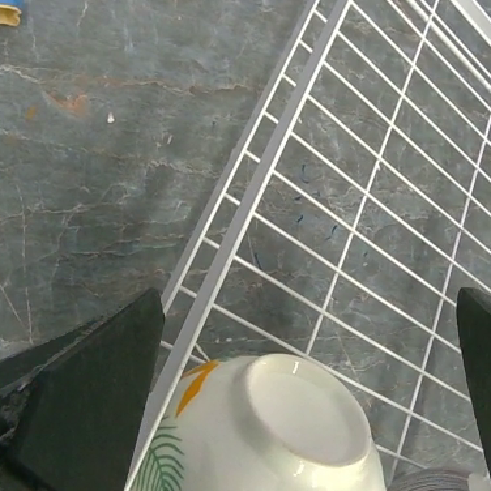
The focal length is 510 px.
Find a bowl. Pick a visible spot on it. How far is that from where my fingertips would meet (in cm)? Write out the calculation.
Where the fingertips would meet: at (306, 300), depth ≈ 14.9 cm
Bowl: at (261, 457), depth ≈ 15.9 cm
Ahead = object depth − fingertip depth = 15.9 − 14.9 = 1.0 cm
Right of the fingertips ≈ -1.4 cm
Down from the fingertips ≈ 5.1 cm
Total distance = √(ahead² + right² + down²) = √(1.0² + (-1.4)² + 5.1²) = 5.4 cm
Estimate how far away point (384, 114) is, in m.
0.391
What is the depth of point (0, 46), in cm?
24.5
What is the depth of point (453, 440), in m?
0.388
